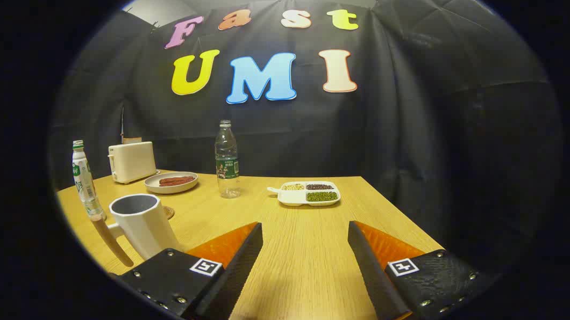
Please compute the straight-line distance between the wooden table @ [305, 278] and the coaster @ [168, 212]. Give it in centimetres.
31.0
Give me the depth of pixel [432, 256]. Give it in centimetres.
5.6
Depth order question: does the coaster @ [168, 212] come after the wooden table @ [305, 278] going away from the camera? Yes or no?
Yes
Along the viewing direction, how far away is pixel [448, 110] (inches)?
19.0
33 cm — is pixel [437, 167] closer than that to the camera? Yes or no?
No
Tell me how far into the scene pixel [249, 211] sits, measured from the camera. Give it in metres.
0.358
